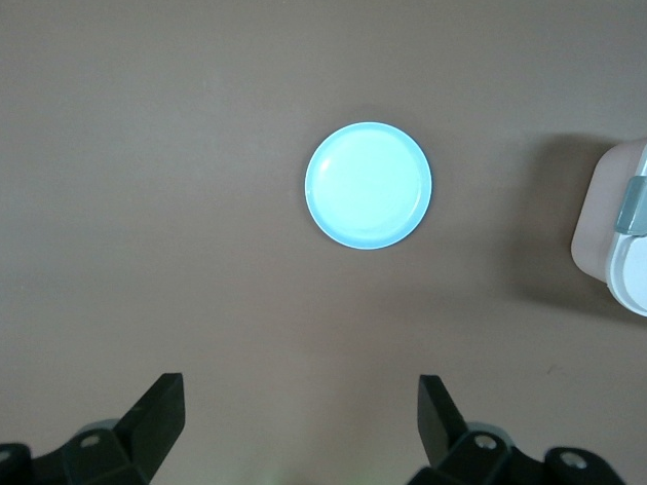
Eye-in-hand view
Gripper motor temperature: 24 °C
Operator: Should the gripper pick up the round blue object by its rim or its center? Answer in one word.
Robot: Rim
Operator: Please tell me the depth of the blue plate at x=369, y=186 as seen from the camera. Tell me briefly.
Robot: Looks like 0.600 m.
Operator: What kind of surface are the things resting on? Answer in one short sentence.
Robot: They are resting on a smooth, plain, greyish-beige surface.
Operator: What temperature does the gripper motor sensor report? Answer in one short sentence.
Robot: The gripper motor temperature is 24 °C.
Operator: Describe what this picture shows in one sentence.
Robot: A round light blue plate or lid lies on a plain greyish surface, with part of a pale container at the right edge and two black gripper fingers at the bottom.
Operator: how far the blue plate at x=369, y=186 from the spot at x=481, y=462
Tell me briefly.
Robot: About 0.523 m apart.
